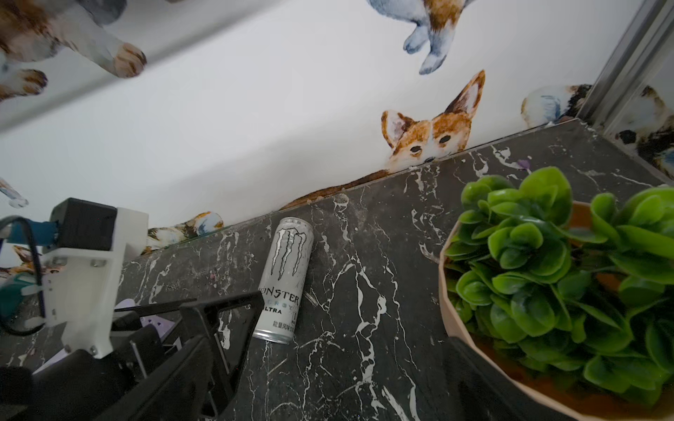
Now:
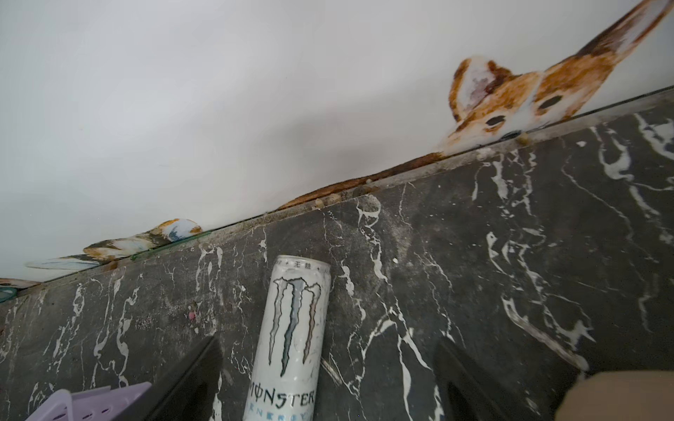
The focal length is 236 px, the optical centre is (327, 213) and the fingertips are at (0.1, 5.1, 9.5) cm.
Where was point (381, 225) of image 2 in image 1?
[348, 210]
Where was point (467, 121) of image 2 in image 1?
[398, 148]
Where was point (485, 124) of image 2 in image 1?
[410, 150]
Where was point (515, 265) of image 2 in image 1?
[427, 225]
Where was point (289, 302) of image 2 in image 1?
[285, 241]
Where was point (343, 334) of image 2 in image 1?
[320, 275]
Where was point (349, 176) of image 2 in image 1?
[330, 184]
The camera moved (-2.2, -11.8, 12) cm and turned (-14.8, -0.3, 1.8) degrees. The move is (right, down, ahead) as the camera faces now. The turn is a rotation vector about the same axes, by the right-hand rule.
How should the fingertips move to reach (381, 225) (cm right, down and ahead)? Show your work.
Same point in image 1: (348, 210)
Lens distortion: small
Without the rotation = (348, 210) rotated by (14.8, 0.3, -1.8) degrees = (349, 147)
Shift in y = 147 - 225 = -78 px
Pixels from centre = 147 - 213 = -66 px
Depth = (focal length * move down - pixels from centre * move ahead) / shift = (236 * (-11.8) - (-66) * 12) / (-78) = (-2784.8 - (-792)) / (-78) = -1992.8 / (-78) = 25.5 cm
Right of the camera = (x - centre x) * depth / focal length = (381 - 327) * 25.5 / 236 = 5.8 cm
Down from the camera = (y - centre y) * depth / focal length = (225 - 213) * 25.5 / 236 = 1.3 cm
From the fingertips = (right, down, depth) - fingertips = (5.8, 1.3, 25.5) - (0.1, 5.1, 9.5) = (5.7, -3.8, 16.0) cm
Would closing now pinch that exact spot? no
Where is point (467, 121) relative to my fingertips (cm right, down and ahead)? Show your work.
Same point in image 1: (398, 148)
Lens distortion: small
Without the rotation = (398, 148) rotated by (14.8, 0.3, -1.8) degrees = (404, 73)
Shift in x = 404 - 467 = -63 px
Pixels from centre = 404 - 327 = 77 px
Depth = (focal length * move right - pixels from centre * move ahead) / shift = (236 * (-2.2) - 77 * 12) / (-63) = (-519.2 - 924) / (-63) = -1443.2 / (-63) = 22.9 cm
Right of the camera: about 13.7 cm
Down from the camera: about -8.3 cm
From the fingertips = (right, down, depth) - fingertips = (13.7, -8.3, 22.9) - (0.1, 5.1, 9.5) = (13.6, -13.4, 13.4) cm
Would closing now pinch that exact spot? no
